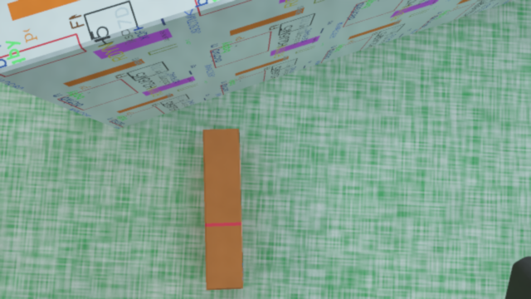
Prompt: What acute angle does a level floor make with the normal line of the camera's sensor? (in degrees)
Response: 85

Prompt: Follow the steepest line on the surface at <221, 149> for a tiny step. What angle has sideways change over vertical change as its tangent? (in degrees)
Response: 90

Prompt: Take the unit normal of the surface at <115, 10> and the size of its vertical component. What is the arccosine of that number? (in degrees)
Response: 0

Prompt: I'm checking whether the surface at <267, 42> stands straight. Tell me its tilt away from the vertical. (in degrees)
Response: 0

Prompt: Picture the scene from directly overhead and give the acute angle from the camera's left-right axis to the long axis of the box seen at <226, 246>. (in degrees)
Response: 88

